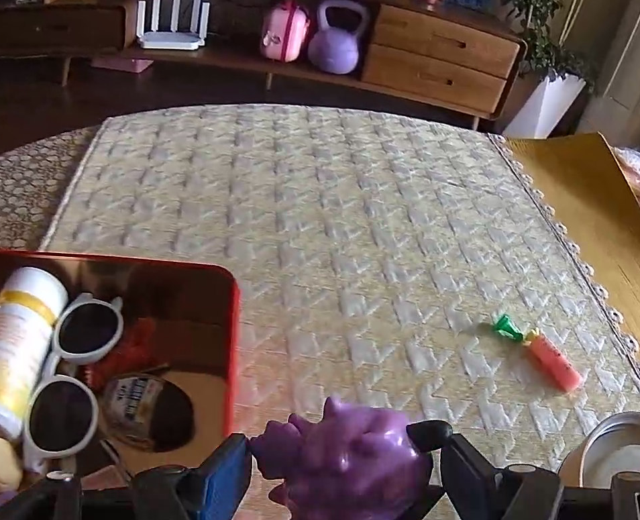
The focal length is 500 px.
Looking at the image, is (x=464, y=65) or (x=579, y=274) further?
(x=464, y=65)

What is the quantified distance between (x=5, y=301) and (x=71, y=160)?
0.258 metres

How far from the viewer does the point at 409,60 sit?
1574mm

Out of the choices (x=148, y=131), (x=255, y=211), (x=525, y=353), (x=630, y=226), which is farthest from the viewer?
(x=630, y=226)

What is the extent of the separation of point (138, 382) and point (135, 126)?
0.350 m

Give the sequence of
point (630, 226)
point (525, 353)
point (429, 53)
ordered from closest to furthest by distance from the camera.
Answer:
point (525, 353) → point (630, 226) → point (429, 53)

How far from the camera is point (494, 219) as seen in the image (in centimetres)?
51.4

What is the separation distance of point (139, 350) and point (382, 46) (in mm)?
1513

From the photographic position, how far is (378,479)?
0.123 meters

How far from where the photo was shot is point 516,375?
0.353 meters

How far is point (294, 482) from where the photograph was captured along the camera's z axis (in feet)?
0.417

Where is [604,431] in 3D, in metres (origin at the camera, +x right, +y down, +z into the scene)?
(0.100, 0.057, 0.148)

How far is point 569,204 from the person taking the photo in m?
0.588

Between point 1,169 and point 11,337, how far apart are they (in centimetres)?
29.0

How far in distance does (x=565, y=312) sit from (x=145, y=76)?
1.788 m

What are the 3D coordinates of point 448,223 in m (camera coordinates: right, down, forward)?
(0.127, -0.038, 0.490)

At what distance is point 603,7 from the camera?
1.501 m

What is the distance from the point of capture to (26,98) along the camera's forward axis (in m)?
1.538

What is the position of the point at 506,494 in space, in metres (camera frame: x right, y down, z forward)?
(0.039, 0.048, 0.091)

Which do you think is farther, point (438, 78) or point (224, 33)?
point (224, 33)

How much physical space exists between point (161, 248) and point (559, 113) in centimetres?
175.9

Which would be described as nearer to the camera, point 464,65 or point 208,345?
point 208,345

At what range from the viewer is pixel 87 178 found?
0.439 metres
